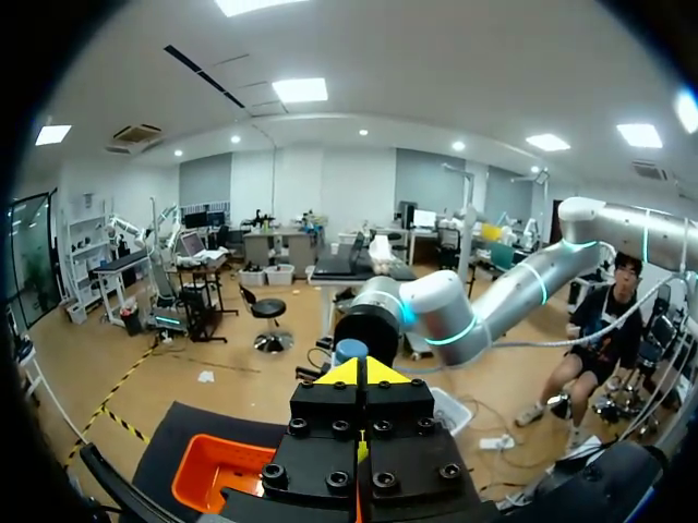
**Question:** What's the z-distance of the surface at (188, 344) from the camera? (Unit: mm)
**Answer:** 1684mm or so.

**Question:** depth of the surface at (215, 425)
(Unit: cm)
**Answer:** The surface at (215, 425) sits about 36.8cm away.

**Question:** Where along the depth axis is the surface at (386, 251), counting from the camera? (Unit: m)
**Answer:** I'd say 1.886m.

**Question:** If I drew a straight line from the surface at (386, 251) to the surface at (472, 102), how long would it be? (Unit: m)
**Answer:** About 2.211m apart.

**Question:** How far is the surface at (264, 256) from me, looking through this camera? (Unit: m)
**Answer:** That's 3.409m.

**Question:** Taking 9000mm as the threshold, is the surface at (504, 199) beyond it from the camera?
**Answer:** no

